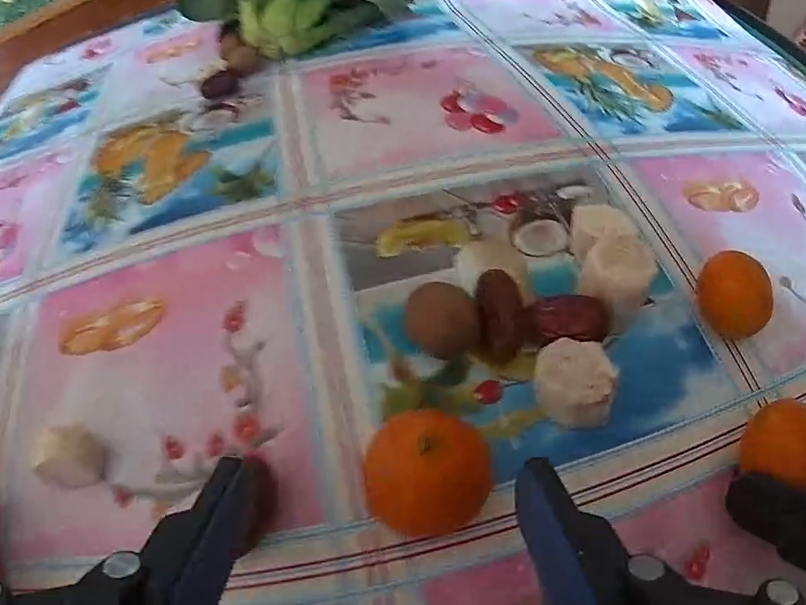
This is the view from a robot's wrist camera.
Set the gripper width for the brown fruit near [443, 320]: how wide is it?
2.3 centimeters

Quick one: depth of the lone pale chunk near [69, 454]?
13.0 centimeters

